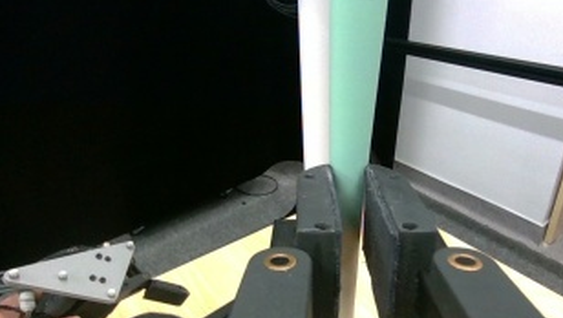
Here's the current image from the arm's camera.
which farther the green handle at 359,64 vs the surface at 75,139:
The surface at 75,139
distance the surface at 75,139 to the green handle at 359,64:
1.40m
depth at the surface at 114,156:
1.41m
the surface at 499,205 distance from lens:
1.55m
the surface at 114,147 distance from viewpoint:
1.40m
